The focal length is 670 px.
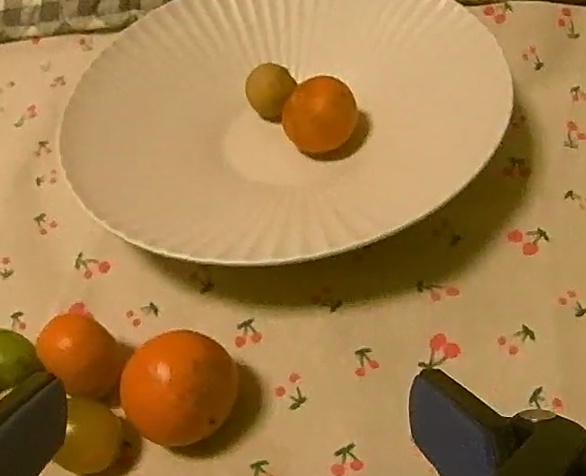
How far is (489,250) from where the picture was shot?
278 millimetres

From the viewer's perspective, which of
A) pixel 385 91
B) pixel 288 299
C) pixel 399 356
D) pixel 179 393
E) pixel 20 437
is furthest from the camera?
pixel 385 91

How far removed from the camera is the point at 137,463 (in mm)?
237

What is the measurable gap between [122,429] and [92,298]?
68mm

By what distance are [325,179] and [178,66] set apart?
0.112 m

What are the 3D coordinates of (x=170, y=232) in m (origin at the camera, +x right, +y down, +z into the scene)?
(-0.049, -0.002, 0.267)

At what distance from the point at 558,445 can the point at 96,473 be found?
7.52 inches

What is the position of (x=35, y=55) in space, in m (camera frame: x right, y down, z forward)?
(-0.177, -0.127, 0.427)

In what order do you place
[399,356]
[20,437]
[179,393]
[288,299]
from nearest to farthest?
[20,437], [179,393], [399,356], [288,299]

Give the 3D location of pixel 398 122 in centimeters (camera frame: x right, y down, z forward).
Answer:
(5.2, -5.6, 31.9)

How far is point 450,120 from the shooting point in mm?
296

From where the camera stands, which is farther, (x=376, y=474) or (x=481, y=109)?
(x=481, y=109)

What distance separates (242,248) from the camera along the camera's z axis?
0.253m

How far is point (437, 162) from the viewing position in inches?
10.92

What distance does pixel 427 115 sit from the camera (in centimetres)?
31.0

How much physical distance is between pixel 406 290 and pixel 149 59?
19.1 cm

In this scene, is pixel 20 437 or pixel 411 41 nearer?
pixel 20 437

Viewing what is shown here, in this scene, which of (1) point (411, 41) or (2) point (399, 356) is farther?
(1) point (411, 41)

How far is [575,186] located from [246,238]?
15.7cm

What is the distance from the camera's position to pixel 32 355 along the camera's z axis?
0.252 m

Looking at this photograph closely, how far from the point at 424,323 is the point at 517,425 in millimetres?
163

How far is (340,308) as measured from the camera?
269mm

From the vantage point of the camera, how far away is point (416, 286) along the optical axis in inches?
10.72
